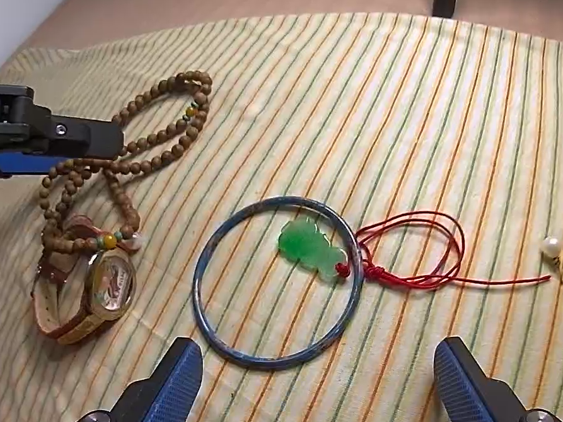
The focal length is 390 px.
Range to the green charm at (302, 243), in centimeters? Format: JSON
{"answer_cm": 15.7}
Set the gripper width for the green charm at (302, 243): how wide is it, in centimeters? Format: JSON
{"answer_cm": 1.5}
